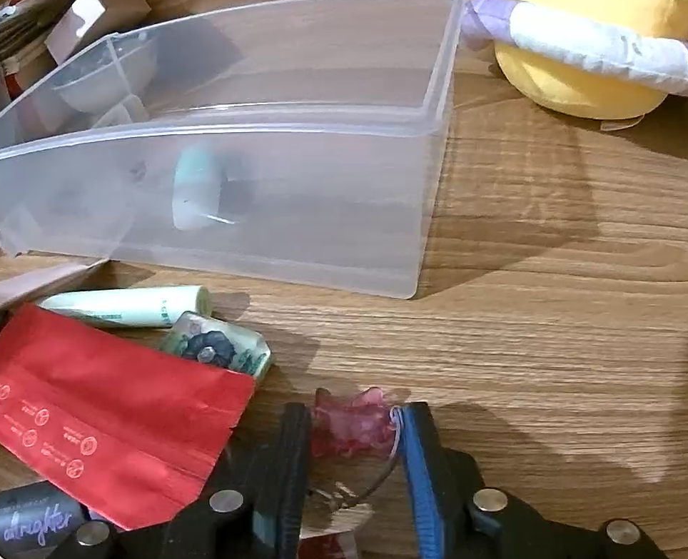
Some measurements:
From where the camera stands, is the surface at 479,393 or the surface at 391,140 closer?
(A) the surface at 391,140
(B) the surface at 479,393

(A) the surface at 391,140

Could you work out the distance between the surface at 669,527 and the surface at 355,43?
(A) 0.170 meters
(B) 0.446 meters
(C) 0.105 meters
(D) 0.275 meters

(D) 0.275 meters

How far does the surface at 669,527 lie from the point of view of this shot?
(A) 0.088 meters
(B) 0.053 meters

(A) 0.088 meters

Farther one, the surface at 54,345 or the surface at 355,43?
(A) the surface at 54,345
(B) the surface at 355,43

(B) the surface at 355,43

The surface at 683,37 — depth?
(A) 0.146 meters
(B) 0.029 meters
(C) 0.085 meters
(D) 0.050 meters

(A) 0.146 meters

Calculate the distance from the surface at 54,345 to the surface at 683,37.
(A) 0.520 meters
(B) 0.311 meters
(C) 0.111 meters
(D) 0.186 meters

(B) 0.311 meters

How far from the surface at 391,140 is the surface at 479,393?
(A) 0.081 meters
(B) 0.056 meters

(A) 0.081 meters

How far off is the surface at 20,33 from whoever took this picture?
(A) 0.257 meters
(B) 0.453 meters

(A) 0.257 meters

